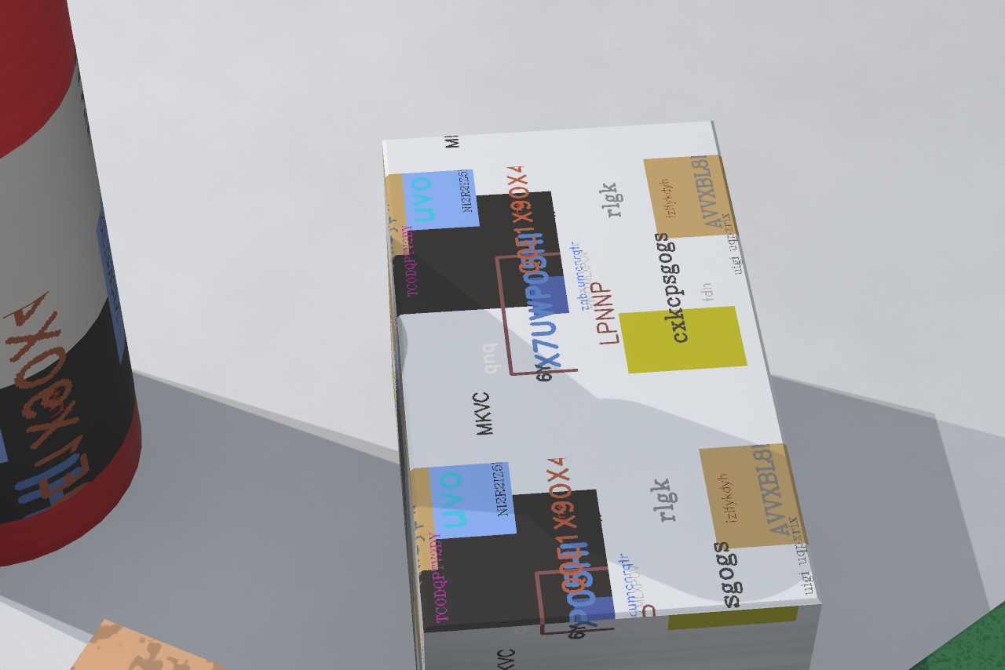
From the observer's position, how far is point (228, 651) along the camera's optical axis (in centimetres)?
48.7

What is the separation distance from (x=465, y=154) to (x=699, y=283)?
0.195 feet

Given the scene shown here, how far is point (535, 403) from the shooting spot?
1.424ft

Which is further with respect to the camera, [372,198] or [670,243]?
[372,198]

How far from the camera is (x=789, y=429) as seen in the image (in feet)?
1.74

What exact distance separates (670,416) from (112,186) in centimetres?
20.5

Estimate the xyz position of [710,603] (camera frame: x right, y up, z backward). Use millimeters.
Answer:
(37, -48, -404)

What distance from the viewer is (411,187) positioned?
47.2 cm

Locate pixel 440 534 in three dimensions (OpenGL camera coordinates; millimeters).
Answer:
(-11, -36, -413)

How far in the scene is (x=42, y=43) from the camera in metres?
0.42

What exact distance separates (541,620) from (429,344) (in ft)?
0.22

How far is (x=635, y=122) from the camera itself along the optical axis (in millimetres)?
597

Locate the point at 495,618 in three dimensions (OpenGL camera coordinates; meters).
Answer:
(-0.001, -0.050, -0.401)

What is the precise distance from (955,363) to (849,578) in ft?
0.23

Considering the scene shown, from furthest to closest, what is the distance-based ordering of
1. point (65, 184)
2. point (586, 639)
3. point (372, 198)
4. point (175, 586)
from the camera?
point (372, 198), point (175, 586), point (65, 184), point (586, 639)

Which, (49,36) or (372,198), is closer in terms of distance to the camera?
(49,36)

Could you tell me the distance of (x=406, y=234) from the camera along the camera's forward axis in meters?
0.46

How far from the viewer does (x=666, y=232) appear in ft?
1.52

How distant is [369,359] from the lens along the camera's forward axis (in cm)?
54.2

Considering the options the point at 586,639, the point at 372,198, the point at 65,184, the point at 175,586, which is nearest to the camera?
the point at 586,639

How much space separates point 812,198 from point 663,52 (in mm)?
66

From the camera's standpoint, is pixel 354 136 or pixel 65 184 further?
pixel 354 136

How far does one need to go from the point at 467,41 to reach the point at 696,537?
24.0 cm
